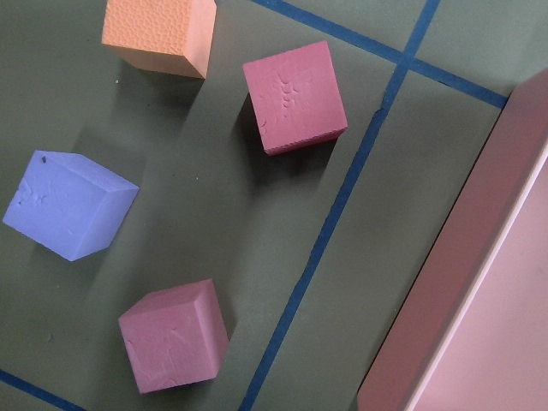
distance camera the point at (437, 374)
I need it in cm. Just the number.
33.5
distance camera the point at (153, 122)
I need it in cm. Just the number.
33.4
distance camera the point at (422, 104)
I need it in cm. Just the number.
32.1
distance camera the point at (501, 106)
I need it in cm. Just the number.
31.8
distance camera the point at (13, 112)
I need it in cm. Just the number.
34.0
